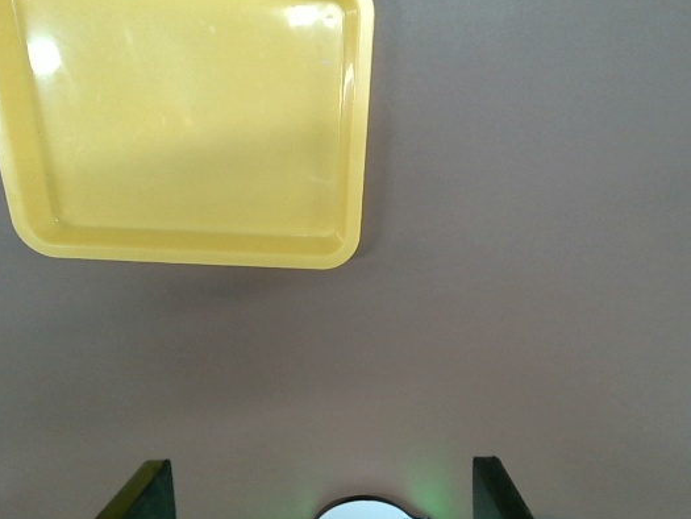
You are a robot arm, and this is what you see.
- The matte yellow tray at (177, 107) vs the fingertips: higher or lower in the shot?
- higher
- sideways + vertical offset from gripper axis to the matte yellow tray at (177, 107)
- 6 in to the left, 7 in up
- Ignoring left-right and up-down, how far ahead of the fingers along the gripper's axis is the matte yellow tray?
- 13 in
